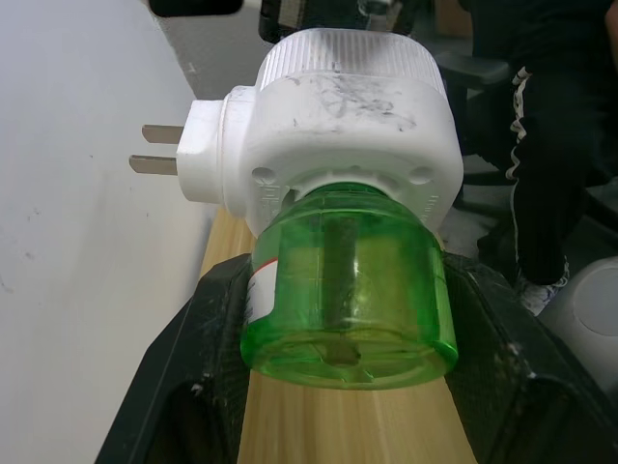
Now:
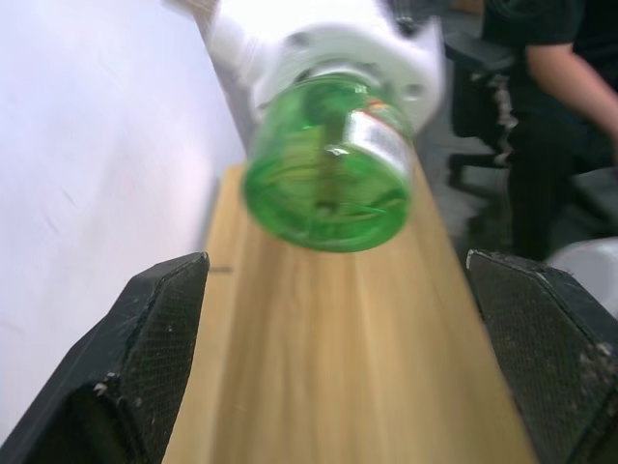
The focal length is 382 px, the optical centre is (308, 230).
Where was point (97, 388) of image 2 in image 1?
on the gripper
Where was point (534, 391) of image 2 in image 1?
on the gripper
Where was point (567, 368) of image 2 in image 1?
on the gripper
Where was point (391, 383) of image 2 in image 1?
[406, 425]
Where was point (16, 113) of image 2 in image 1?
out of view
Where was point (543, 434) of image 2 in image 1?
on the gripper
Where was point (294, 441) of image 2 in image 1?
out of view
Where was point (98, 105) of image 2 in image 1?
[66, 141]
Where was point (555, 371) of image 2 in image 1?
on the gripper
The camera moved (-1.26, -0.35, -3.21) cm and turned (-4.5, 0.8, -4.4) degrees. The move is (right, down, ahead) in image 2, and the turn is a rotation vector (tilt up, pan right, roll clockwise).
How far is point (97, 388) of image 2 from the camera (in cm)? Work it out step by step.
Match in image 1: it moves with the camera, so can't triangulate
Depth ≈ 5.5 cm
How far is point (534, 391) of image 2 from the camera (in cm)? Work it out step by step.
Match in image 1: it moves with the camera, so can't triangulate
Depth ≈ 7.4 cm
